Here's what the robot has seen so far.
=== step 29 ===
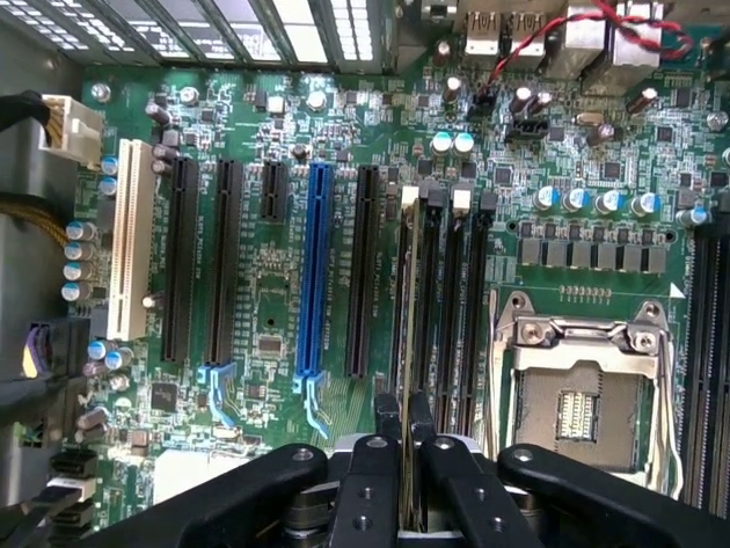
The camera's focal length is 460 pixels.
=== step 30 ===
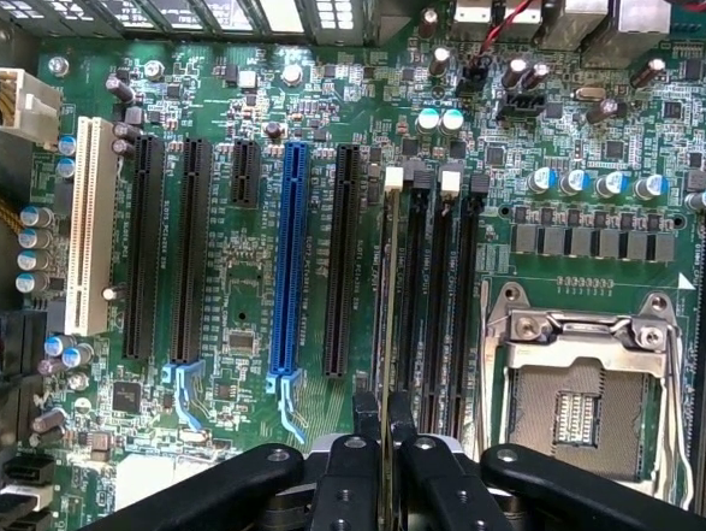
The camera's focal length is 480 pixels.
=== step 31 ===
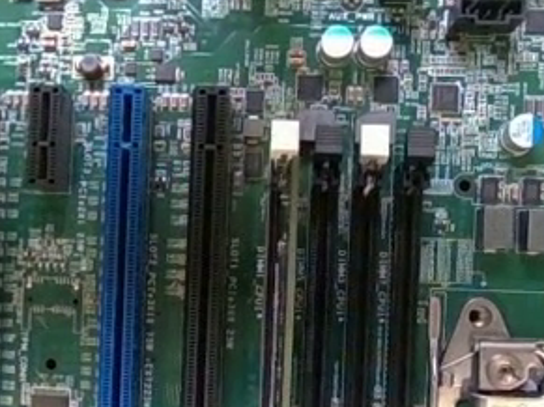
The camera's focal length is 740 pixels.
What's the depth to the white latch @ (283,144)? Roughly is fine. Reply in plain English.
From where the picture was taken, the white latch @ (283,144) is about 169 millimetres away.
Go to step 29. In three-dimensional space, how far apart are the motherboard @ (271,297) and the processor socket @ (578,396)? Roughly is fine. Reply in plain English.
The vector from the motherboard @ (271,297) to the processor socket @ (578,396) has a length of 139 millimetres.
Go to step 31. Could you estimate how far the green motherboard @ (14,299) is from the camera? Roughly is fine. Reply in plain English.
The z-distance from the camera to the green motherboard @ (14,299) is 184 millimetres.
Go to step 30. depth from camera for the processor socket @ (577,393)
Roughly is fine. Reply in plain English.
From the lens, the processor socket @ (577,393) is about 184 millimetres away.
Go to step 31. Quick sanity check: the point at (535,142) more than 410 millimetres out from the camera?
no
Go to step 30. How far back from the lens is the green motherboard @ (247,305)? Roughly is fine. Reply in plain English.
The green motherboard @ (247,305) lies at roughly 193 millimetres from the camera.
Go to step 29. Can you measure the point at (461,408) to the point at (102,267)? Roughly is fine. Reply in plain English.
The point at (461,408) and the point at (102,267) are 172 millimetres apart.
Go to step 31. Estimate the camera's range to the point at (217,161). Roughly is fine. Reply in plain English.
In camera coordinates, the point at (217,161) has a depth of 180 millimetres.
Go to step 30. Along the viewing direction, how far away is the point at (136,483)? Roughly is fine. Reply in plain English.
The distance from the camera to the point at (136,483) is 187 millimetres.
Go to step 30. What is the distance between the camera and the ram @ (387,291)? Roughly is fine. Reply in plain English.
The scene depth at the ram @ (387,291) is 187 millimetres.
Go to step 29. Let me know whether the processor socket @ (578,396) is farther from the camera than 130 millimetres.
yes
